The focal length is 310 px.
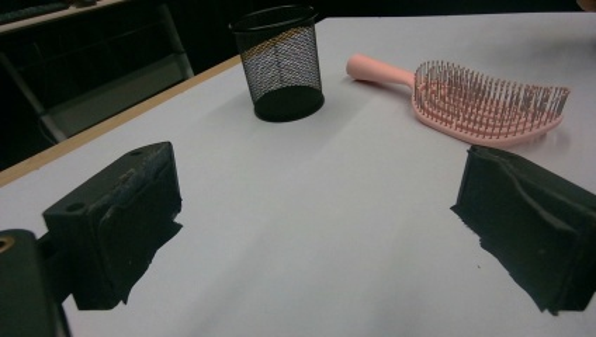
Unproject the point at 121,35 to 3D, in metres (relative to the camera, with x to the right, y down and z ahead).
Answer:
(-0.919, -0.693, 1.576)

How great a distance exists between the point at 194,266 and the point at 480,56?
0.414 metres

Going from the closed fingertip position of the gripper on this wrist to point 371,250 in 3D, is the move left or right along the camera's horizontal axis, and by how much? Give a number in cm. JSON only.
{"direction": "right", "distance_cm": 4.0}

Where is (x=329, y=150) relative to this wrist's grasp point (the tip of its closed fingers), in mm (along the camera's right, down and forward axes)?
(24, -11, 168)

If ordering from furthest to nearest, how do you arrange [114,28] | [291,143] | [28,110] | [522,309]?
[114,28]
[28,110]
[291,143]
[522,309]

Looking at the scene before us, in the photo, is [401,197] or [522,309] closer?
[522,309]

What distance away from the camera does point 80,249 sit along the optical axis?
0.060m

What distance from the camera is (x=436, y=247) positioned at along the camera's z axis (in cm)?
17.9

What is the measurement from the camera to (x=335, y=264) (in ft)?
0.594

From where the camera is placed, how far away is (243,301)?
0.561 ft

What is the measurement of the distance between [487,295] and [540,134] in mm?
152

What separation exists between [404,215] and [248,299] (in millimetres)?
112

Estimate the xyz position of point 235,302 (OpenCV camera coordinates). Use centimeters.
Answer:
(-3.5, 7.5, 17.1)

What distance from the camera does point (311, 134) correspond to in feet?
0.996

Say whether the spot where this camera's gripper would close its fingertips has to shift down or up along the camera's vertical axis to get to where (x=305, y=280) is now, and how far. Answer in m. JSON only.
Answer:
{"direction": "down", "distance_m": 0.069}

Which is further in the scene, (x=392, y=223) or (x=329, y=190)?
(x=329, y=190)

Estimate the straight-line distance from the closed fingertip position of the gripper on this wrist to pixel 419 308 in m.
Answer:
0.104

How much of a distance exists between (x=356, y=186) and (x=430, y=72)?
0.153 meters

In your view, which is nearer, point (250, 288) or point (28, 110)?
point (250, 288)

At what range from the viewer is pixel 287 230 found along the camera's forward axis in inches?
8.17

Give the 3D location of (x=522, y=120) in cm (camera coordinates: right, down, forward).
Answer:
(17.7, -3.8, 23.9)

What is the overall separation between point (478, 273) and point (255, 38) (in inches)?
9.86

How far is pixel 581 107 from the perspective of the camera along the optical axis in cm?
27.0

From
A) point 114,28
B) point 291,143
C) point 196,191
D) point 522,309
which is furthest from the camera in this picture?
point 114,28

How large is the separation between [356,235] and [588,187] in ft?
0.507

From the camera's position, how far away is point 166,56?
1750mm

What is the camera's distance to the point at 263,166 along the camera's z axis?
0.273 meters
